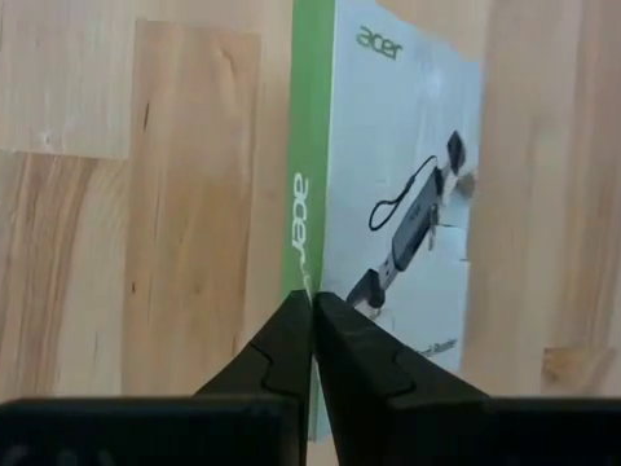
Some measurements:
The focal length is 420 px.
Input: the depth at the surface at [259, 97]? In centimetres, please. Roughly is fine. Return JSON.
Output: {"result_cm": 15}
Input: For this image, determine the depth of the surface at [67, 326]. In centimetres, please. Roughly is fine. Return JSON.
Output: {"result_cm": 14}
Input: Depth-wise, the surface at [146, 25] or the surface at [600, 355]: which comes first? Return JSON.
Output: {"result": "surface at [146, 25]"}
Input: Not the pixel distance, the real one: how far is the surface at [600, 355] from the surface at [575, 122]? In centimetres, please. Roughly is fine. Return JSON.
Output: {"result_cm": 11}
